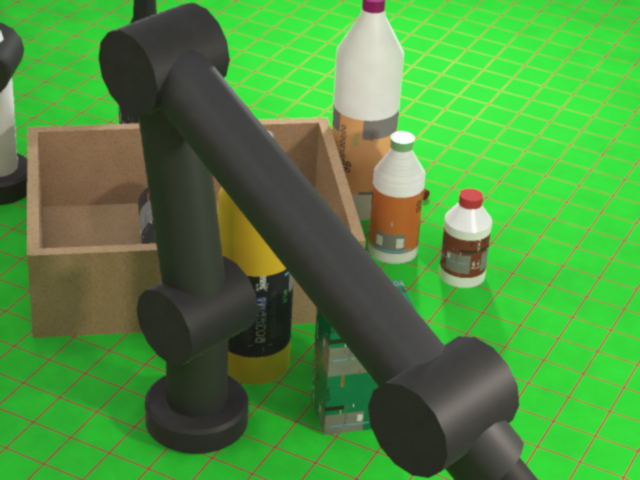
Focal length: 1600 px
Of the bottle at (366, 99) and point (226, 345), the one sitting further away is the bottle at (366, 99).
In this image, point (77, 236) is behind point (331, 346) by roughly 0.37 metres.
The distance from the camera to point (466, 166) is 2.31 metres.
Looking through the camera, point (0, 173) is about 2.16 metres away.
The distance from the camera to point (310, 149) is 2.18 metres.
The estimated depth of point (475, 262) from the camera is 2.04 metres.
